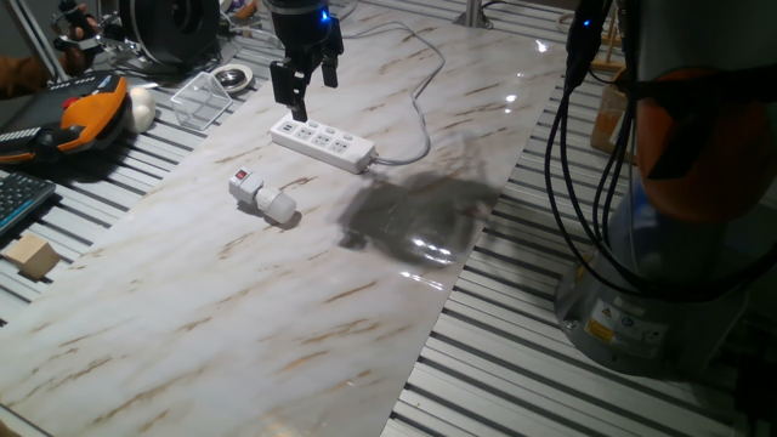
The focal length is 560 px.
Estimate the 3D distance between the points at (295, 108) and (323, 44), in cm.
9.7
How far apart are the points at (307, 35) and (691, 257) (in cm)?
54.3
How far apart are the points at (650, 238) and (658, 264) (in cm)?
3.2
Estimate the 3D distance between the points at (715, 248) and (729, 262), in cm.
3.4
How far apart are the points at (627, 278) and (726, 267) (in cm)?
11.4
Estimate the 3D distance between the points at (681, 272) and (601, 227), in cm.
10.7
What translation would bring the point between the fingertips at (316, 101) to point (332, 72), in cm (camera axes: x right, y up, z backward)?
2.4, 4.5, -0.3
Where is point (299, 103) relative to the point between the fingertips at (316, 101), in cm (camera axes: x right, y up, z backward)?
-1.7, -1.5, 5.4
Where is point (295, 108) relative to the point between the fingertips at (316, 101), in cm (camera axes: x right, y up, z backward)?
-2.2, -2.2, 5.4
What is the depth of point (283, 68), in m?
0.728
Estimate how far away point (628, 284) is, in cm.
68.7
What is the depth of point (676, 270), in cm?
65.5
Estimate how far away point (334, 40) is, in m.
0.822
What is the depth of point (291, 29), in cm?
71.5
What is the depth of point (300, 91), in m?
0.772
